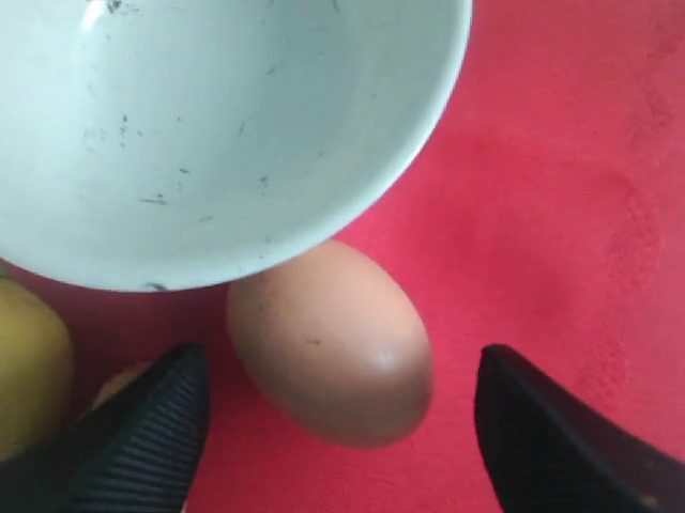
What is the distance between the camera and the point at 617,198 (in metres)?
0.150

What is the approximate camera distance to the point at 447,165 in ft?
0.507

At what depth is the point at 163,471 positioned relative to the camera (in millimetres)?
95

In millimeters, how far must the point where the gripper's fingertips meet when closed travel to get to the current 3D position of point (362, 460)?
35

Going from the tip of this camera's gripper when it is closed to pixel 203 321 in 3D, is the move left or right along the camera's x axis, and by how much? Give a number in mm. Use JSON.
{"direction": "left", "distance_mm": 40}

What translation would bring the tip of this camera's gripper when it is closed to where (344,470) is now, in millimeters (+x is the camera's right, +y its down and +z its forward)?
(-1, 29, 22)

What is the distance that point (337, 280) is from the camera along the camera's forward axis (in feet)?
0.382

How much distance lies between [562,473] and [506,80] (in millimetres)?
113

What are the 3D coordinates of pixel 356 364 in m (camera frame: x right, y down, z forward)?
(0.003, 0.027, 0.111)

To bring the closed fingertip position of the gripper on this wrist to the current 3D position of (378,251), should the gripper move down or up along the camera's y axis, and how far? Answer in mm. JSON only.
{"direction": "up", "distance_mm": 29}

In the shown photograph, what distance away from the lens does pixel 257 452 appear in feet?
0.472

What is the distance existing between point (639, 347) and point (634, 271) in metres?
0.021

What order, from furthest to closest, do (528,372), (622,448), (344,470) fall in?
(344,470) → (528,372) → (622,448)

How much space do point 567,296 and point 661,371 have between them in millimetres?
31

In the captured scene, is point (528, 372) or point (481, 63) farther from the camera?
point (481, 63)

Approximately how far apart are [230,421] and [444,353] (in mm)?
62

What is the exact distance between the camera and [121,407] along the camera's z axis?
8.7 cm

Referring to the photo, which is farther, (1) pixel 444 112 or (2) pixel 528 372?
(1) pixel 444 112

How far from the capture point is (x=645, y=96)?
0.155 metres

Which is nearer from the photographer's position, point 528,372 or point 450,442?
point 528,372

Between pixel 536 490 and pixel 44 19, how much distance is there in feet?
0.545

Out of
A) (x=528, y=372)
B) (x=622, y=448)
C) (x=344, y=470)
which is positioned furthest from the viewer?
(x=344, y=470)

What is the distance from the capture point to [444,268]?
150 millimetres

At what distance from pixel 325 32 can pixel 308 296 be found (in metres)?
0.082

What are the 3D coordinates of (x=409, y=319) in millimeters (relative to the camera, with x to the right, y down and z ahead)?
(16, 19, 120)

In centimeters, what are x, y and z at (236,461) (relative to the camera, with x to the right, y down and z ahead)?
(-2.8, 6.1, 14.4)

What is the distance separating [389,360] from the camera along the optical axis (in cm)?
11.3
